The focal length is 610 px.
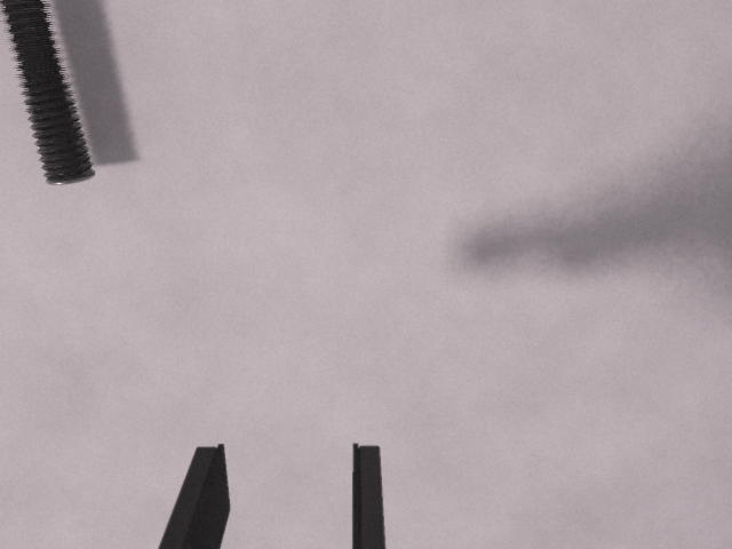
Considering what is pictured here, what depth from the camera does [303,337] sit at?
24.4cm

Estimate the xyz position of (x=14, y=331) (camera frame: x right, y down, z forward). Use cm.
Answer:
(-14.0, 2.3, 24.2)

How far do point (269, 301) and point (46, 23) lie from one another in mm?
118

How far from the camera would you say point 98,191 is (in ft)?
0.72

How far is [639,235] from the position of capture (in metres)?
0.23

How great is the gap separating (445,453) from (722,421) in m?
0.12

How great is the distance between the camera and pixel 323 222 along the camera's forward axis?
224 millimetres

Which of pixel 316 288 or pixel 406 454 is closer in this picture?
pixel 316 288

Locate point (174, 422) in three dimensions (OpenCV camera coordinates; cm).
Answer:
(-8.2, 6.3, 26.0)

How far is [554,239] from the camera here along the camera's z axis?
0.747ft

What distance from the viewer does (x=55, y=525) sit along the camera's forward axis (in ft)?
0.93

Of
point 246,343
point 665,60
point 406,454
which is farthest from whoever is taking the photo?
point 406,454

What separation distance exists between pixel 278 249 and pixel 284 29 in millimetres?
77

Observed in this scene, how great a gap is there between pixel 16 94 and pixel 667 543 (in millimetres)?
334

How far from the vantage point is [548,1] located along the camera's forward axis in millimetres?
195

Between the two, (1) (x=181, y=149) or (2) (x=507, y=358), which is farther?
(2) (x=507, y=358)

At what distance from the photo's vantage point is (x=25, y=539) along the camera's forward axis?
0.936ft

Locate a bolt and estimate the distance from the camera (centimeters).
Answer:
[47, 94], 18.7 centimeters
